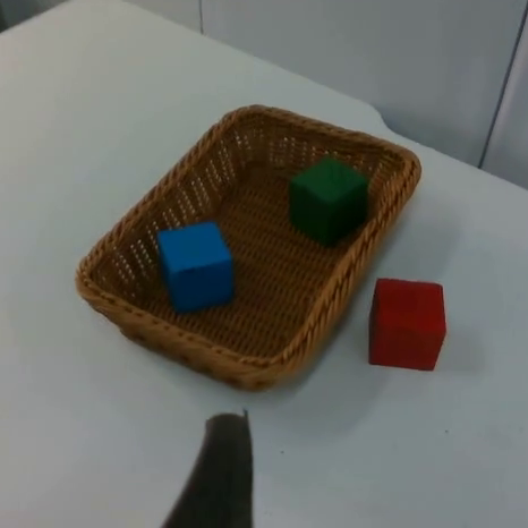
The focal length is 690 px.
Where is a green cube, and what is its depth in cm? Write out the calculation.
Location: (329, 194)
Edges: (299, 228), (356, 172)
Span in pixels = √((356 - 299)² + (228 - 172)²) = 80 px
True span ≈ 7.0 cm
Depth = focal length × true span / span in pixels = 690 × 7.0 / 80 = 60.4 cm
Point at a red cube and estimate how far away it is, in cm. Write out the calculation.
Location: (407, 312)
Edges: (403, 367), (413, 281)
Span in pixels = √((413 - 403)² + (367 - 281)²) = 87 px
True span ≈ 6.8 cm
Depth = focal length × true span / span in pixels = 690 × 6.8 / 87 = 53.9 cm
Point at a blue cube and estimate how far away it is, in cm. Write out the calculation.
Location: (195, 255)
Edges: (189, 225), (205, 307)
Span in pixels = √((205 - 189)² + (307 - 225)²) = 84 px
True span ≈ 6.9 cm
Depth = focal length × true span / span in pixels = 690 × 6.9 / 84 = 56.7 cm
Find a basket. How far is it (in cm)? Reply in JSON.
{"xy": [250, 343], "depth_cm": 54.8}
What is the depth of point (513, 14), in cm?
61.7
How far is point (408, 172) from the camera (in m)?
0.602
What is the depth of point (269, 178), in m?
0.688
